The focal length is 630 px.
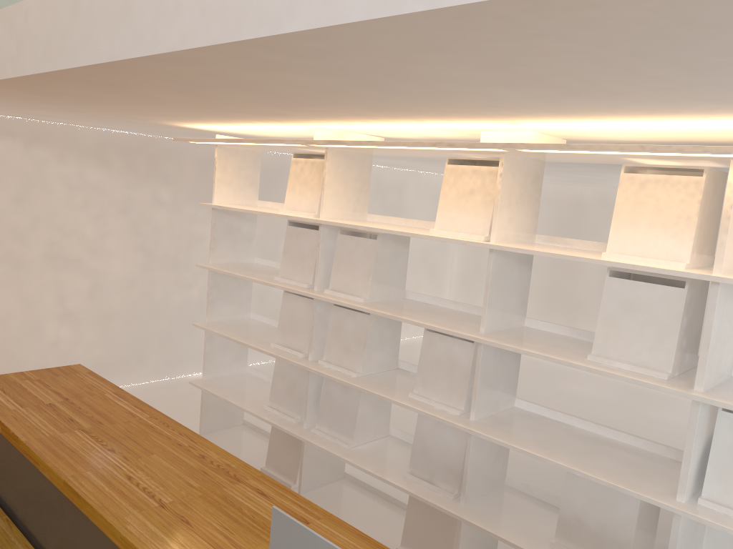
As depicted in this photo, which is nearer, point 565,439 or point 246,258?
point 565,439

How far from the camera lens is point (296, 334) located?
10.0ft

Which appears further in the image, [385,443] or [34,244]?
[34,244]

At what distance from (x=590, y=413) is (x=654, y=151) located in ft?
12.2

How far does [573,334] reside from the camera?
7.74 feet

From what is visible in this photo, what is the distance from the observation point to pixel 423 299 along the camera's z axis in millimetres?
2840

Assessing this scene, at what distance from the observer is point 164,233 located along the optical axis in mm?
4685

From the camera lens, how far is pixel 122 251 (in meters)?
4.47

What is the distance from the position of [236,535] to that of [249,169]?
7.46 ft

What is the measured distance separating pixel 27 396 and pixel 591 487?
7.24 ft

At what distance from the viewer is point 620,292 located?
1.99 meters

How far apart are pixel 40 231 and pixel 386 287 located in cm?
254

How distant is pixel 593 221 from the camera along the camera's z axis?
245 inches

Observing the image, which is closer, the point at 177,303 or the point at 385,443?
the point at 385,443

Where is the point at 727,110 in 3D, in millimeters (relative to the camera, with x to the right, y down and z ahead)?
(823, -374, 1446)

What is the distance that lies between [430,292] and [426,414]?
483 centimetres

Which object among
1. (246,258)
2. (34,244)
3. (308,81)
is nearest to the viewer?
(308,81)

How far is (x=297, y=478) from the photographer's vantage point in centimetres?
308

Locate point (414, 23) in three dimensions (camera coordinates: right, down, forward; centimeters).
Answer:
(7, -38, 95)

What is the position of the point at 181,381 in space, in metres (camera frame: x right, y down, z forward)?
(-1.42, 0.82, 4.88)

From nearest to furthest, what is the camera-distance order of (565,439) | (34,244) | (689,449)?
(689,449)
(565,439)
(34,244)

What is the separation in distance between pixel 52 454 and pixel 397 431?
1474 millimetres

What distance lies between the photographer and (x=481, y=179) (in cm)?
232
